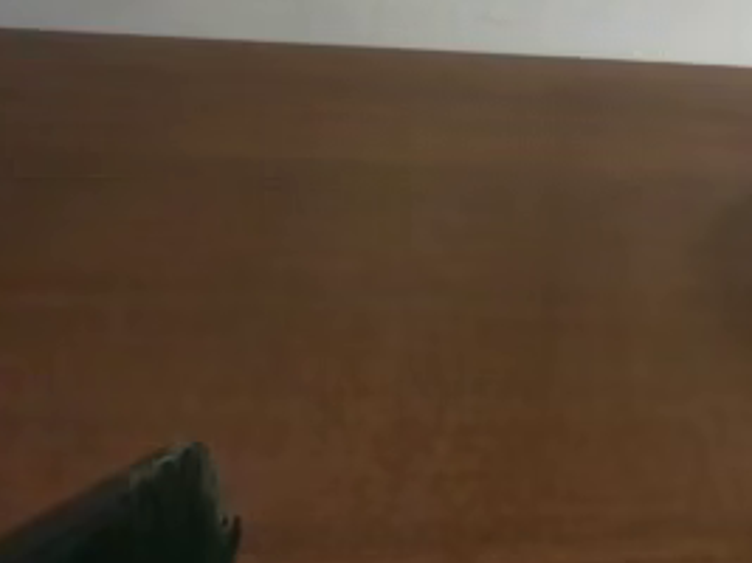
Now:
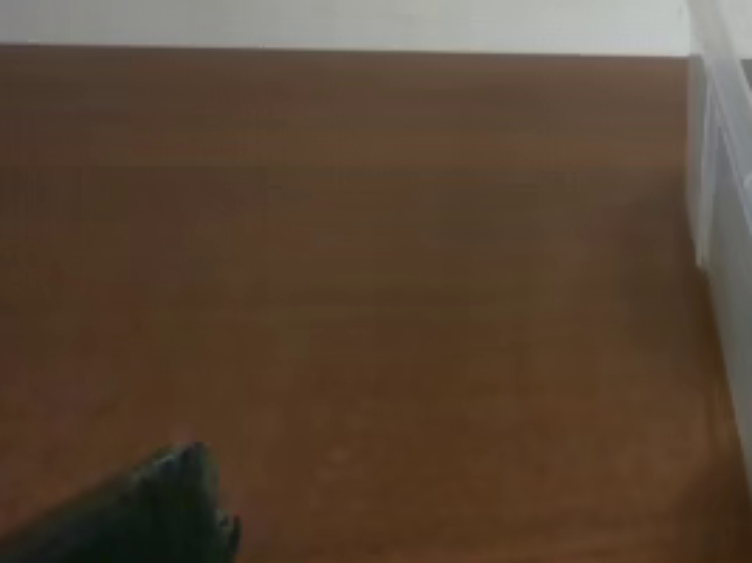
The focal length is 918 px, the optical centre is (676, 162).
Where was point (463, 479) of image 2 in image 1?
[561, 479]
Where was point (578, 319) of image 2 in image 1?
[673, 326]
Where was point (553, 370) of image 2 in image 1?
[648, 375]
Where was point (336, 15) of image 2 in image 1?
[436, 16]
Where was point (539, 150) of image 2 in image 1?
[632, 156]
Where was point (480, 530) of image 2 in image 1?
[578, 530]
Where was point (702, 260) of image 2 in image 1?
out of view
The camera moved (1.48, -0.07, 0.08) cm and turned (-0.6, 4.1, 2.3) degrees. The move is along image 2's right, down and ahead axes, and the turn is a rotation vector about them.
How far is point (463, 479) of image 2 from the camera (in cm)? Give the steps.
Same point in image 1: (561, 479)
Lens distortion: small
Without the rotation = (561, 479) rotated by (0.6, -4.1, -2.3) degrees = (507, 477)
Parallax in x = 507 - 463 = 44 px
Pixels from centre = 507 - 676 = -169 px
Depth = (focal length · move right - pixels from centre · move ahead) / parallax = (918 · 1.48 - (-169) · 0.08) / 44 = (1358.64 - (-13.52)) / 44 = 1372.16 / 44 = 31.2 cm
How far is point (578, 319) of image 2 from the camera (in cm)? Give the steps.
Same point in image 1: (673, 326)
Lens distortion: small
Without the rotation = (673, 326) rotated by (0.6, -4.1, -2.3) degrees = (614, 318)
Parallax in x = 614 - 578 = 36 px
Pixels from centre = 614 - 676 = -62 px
Depth = (focal length · move right - pixels from centre · move ahead) / parallax = (918 · 1.48 - (-62) · 0.08) / 36 = (1358.64 - (-4.96)) / 36 = 1363.6 / 36 = 37.9 cm
